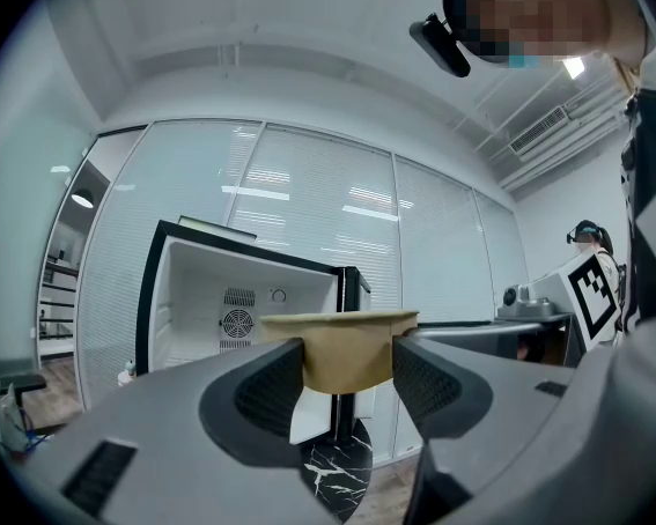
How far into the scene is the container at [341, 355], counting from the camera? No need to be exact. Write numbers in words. three inches
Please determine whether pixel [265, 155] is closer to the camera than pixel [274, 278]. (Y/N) N
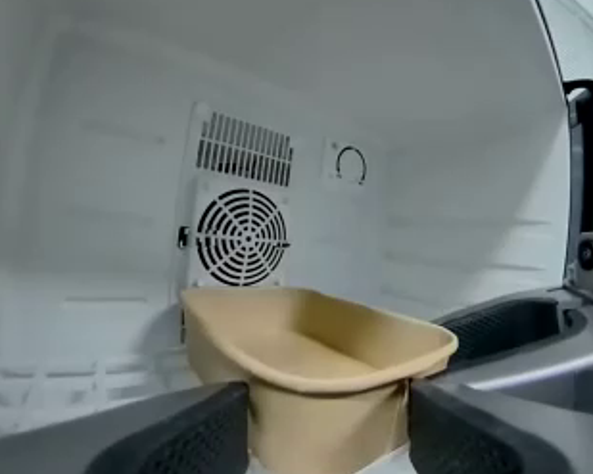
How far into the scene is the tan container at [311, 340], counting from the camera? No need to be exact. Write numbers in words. seven inches
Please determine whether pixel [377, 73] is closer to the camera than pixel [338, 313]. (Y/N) N
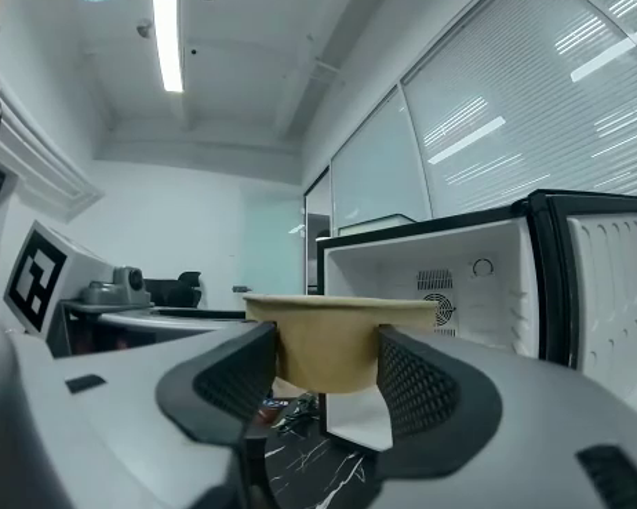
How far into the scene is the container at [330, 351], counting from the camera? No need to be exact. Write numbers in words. four inches
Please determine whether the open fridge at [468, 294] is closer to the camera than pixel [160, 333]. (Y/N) N
